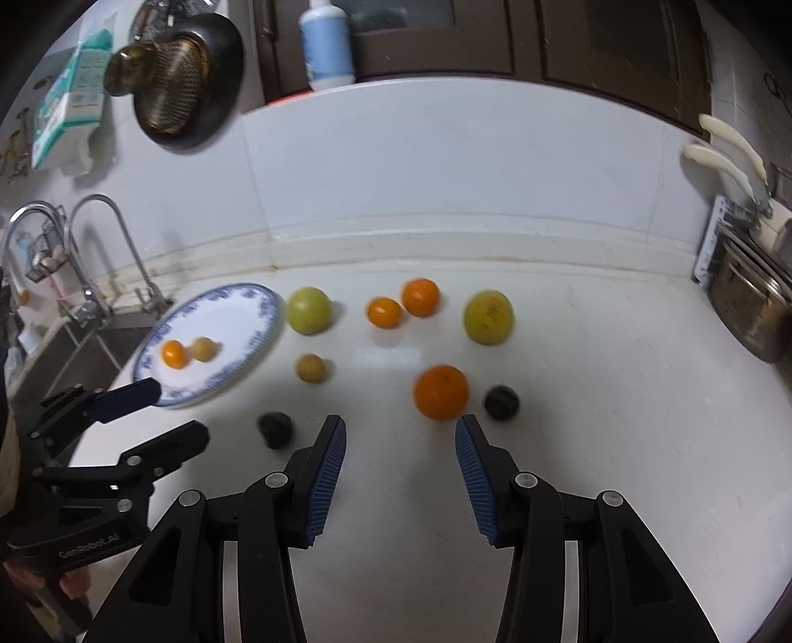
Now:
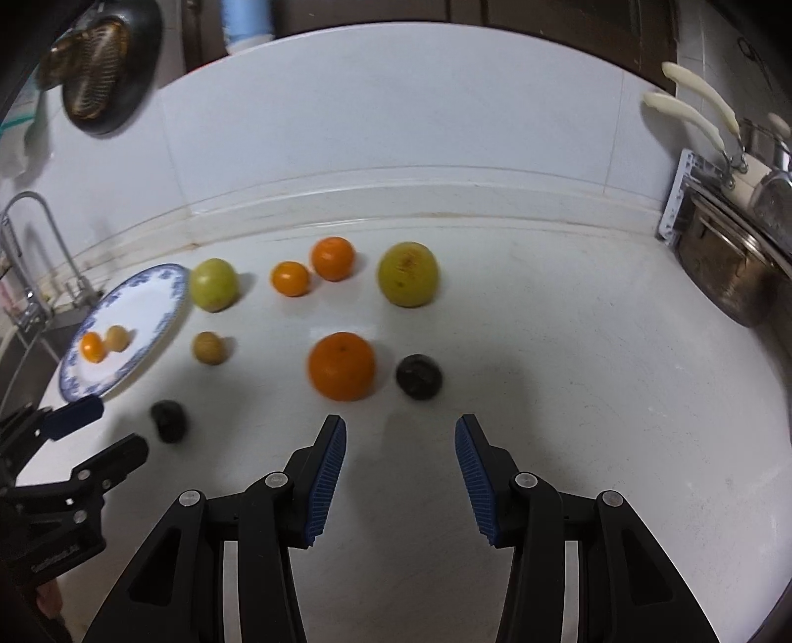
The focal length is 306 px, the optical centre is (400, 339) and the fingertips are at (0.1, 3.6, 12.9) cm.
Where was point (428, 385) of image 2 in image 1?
[510, 411]
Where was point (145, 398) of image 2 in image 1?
[248, 408]
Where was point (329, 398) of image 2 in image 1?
[429, 417]
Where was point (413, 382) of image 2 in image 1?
[498, 407]
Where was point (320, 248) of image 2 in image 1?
[410, 287]
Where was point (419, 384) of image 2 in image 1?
[502, 409]
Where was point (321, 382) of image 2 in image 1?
[426, 405]
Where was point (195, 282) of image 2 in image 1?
[293, 307]
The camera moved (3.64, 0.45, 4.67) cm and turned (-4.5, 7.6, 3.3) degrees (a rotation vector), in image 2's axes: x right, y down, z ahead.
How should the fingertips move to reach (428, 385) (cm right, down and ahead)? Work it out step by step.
Same point in image 1: (510, 411)
Lens distortion: too large to triangulate
Estimated depth ≈ 16.8 cm
Right of the camera = (x − centre x) × depth ÷ focal length = (428 − 400) × 16.8 ÷ 306 = 1.5 cm
Down from the camera = (y − centre y) × depth ÷ focal length = (385 − 339) × 16.8 ÷ 306 = 2.5 cm
From the fingertips = (right, down, depth) − fingertips = (1.5, 2.5, 16.8) − (0.1, 3.6, 12.9) = (1.4, -1.1, 3.9) cm
Between the fingers? no
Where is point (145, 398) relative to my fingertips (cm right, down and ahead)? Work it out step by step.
Same point in image 1: (248, 408)
Lens distortion: too large to triangulate
Estimated depth ≈ 18.1 cm
Right of the camera ≈ -20.7 cm
Down from the camera ≈ 4.8 cm
From the fingertips = (right, down, depth) − fingertips = (-20.7, 4.8, 18.1) − (0.1, 3.6, 12.9) = (-20.8, 1.2, 5.2) cm
Between the fingers? no
